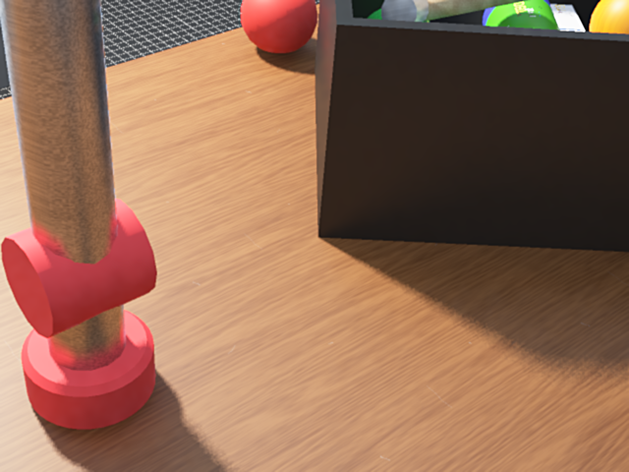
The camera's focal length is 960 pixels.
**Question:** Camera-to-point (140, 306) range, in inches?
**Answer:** 25.1 inches

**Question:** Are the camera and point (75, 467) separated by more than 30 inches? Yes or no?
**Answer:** no

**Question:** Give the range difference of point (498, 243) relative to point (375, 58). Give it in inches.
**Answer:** 3.7 inches

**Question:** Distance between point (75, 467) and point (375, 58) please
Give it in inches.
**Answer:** 12.1 inches

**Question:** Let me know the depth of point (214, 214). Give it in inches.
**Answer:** 28.4 inches

